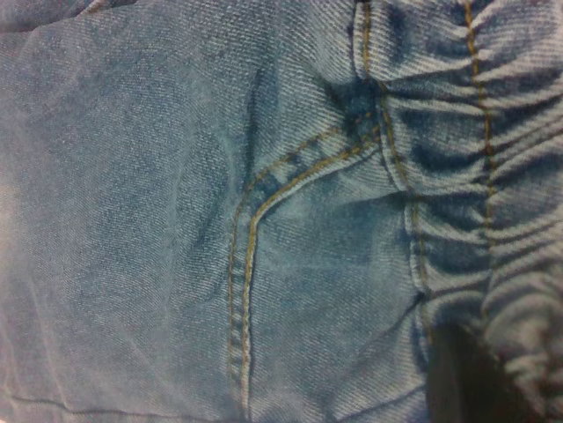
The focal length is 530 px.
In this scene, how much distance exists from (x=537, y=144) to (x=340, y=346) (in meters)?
0.075

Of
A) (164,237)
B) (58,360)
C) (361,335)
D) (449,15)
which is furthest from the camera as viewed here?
(58,360)

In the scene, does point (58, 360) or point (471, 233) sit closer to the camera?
point (471, 233)

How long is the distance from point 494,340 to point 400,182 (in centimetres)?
4.3

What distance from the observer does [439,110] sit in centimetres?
11.9

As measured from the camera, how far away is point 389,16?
11.9 centimetres

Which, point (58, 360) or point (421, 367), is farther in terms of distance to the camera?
point (58, 360)

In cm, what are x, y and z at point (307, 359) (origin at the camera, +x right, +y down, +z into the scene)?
(0.9, 4.3, 16.1)

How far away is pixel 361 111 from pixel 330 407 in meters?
0.084

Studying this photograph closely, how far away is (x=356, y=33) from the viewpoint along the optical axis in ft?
0.403

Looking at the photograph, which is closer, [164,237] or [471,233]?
[471,233]

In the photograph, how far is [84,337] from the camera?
23.3 cm

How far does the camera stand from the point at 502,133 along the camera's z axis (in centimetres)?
11.5

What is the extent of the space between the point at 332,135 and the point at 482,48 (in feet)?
0.126

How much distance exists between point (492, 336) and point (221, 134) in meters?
0.091

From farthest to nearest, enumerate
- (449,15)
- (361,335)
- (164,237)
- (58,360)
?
(58,360), (164,237), (361,335), (449,15)

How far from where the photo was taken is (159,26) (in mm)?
166

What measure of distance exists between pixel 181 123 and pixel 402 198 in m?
0.080

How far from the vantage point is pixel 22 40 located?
211 millimetres

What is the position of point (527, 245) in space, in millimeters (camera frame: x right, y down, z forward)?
(55, 6, 119)

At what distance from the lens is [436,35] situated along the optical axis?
11.5 cm

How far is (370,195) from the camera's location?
0.448 feet

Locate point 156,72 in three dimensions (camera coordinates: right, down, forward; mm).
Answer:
(-39, -47, 175)
